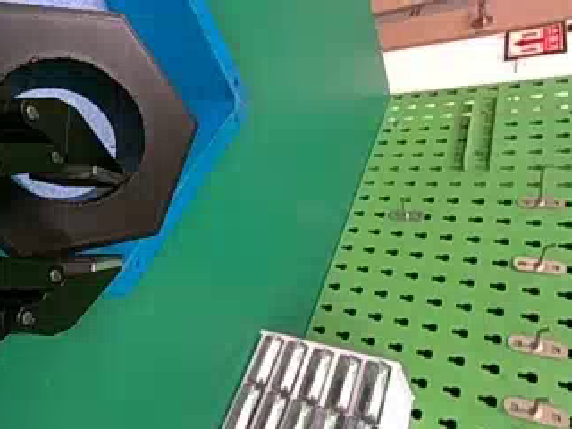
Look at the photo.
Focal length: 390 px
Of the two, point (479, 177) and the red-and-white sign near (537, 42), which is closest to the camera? point (479, 177)
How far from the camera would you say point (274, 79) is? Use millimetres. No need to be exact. 641
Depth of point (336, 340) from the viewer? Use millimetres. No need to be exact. 731
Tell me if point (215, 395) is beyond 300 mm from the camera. yes
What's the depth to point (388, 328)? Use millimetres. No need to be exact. 712
